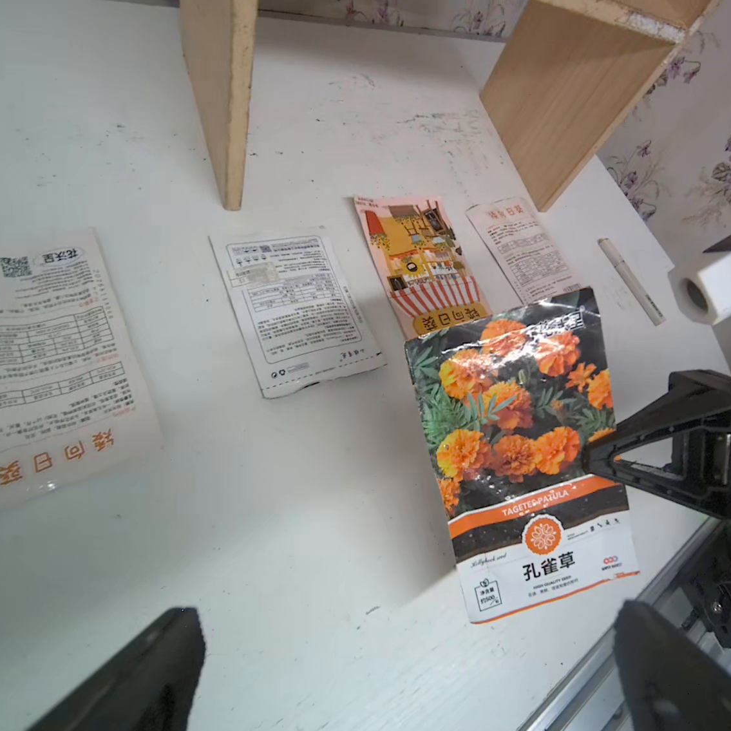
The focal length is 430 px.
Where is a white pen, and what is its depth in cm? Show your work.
Position in the image: (605, 244)
Opposite edges: (602, 238), (660, 322)
Apparent size = sqrt((660 - 602)**2 + (322 - 238)**2) = 102 px
Actual size ~ 13.0 cm
Distance from the camera = focal length * actual size / apparent size = 430 * 13.0 / 102 = 54.8 cm
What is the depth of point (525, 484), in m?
0.257
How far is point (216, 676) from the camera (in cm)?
25.2
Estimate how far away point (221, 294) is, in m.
0.350
